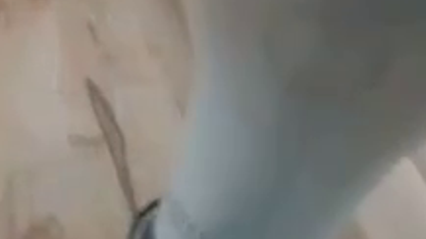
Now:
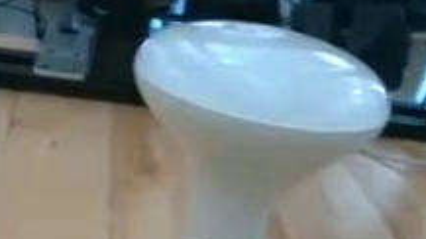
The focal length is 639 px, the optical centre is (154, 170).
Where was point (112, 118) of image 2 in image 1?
out of view
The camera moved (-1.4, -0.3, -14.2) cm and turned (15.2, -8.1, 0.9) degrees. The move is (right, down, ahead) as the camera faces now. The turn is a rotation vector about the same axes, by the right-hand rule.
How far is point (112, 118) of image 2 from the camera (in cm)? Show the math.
Same point in image 1: out of view, so can't triangulate
Depth ~ 61.1 cm
